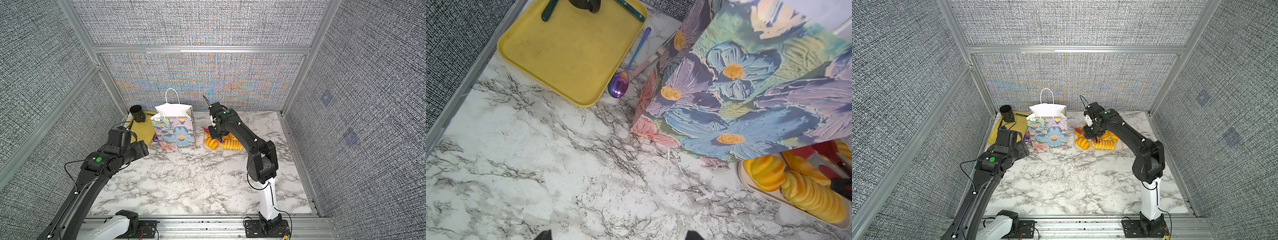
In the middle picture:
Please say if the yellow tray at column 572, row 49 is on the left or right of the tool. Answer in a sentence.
In this image, the yellow tray at column 572, row 49 sits on the gripper's left.
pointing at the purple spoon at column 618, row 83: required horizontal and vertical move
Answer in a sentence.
You point straight at the purple spoon at column 618, row 83 after moving 7 millimeters right and 25 millimeters up.
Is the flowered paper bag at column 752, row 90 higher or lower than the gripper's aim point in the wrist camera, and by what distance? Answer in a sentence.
To bring the jaws onto the flowered paper bag at column 752, row 90 vertically in the wrist view, the gripper should travel 51 millimeters up.
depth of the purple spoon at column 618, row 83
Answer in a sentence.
The camera is separated from the purple spoon at column 618, row 83 by 363 millimeters.
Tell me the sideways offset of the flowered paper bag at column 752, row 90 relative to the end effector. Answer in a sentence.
Centering the tool tip on the flowered paper bag at column 752, row 90 calls for a sideways translation of 139 millimeters right.
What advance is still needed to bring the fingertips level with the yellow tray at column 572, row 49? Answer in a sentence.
The remaining forward travel before the fingers are even with the yellow tray at column 572, row 49 is 354 millimeters.
